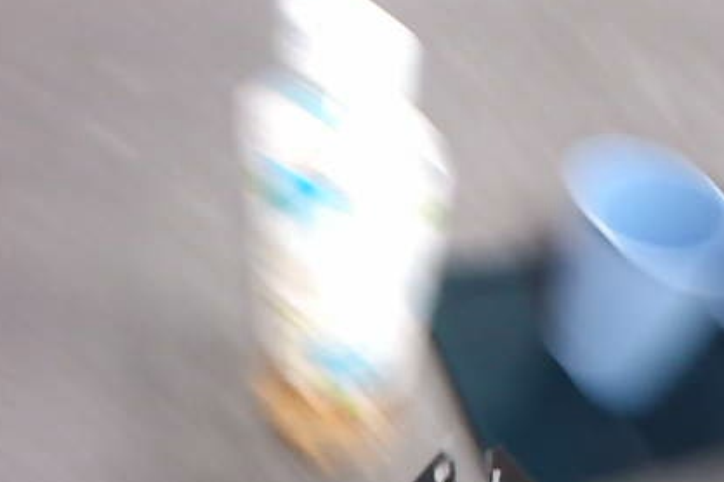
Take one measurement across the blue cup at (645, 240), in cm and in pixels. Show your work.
Real span ≈ 12.7 cm
Edge pixels: (552, 352), (701, 173)
Span in the image = √((701 - 552)² + (352 - 173)²) = 233 px
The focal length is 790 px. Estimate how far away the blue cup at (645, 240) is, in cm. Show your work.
Distance from the camera = focal length · real span / span in the image = 790 · 12.7 / 233 = 43.1 cm
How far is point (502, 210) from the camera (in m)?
0.545
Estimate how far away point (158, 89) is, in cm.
56.9
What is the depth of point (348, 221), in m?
0.262
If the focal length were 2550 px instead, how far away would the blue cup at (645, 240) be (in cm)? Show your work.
Distance from the camera = focal length · real span / span in the image = 2550 · 12.7 / 233 = 139.0 cm
